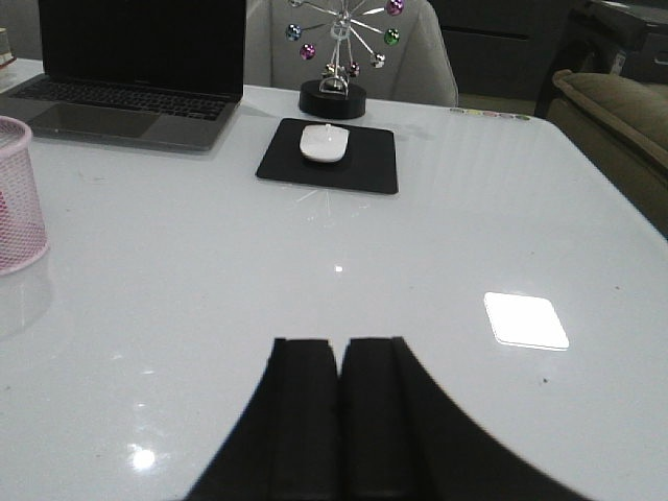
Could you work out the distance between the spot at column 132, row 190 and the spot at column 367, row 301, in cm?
~27.8 centimetres

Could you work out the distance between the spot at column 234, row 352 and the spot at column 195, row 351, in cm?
~2.6 centimetres

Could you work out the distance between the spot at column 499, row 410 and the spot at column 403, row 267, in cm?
~15.8 centimetres

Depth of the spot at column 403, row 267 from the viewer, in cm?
~46.0 centimetres

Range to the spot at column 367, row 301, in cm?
~41.5 centimetres

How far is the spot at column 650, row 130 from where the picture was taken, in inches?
~47.6 inches

